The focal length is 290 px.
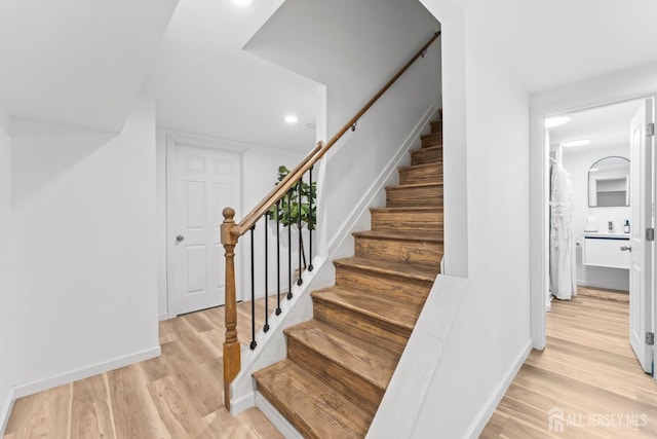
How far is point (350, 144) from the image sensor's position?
2361 millimetres

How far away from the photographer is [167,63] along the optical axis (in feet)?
6.48

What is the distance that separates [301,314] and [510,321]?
1.44m

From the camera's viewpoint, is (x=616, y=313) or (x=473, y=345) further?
(x=616, y=313)

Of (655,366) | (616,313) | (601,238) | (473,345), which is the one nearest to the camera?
(473,345)

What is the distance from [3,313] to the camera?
1.72m

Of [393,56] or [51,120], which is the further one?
[393,56]

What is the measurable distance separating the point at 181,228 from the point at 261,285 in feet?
4.31

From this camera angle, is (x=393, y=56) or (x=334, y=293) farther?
(x=393, y=56)

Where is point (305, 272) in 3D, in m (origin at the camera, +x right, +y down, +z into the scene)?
(-0.17, 0.40, 2.15)

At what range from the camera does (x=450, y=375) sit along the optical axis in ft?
4.13

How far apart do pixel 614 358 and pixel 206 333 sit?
3522mm

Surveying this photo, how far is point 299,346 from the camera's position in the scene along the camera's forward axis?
1.79m

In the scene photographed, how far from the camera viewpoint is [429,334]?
1261mm

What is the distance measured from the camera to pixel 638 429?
5.12ft

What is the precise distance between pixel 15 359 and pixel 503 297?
321 cm

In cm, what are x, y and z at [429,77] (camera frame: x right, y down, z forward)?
(110, -154, 312)

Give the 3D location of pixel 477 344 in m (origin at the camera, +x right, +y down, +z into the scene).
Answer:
(0.78, 0.66, 1.50)

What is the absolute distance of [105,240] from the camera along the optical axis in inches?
87.3

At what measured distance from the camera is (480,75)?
4.90ft

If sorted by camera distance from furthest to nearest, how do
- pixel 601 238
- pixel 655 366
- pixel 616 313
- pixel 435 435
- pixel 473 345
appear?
pixel 601 238
pixel 616 313
pixel 655 366
pixel 473 345
pixel 435 435

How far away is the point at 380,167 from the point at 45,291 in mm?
2732

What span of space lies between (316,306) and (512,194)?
1573 mm
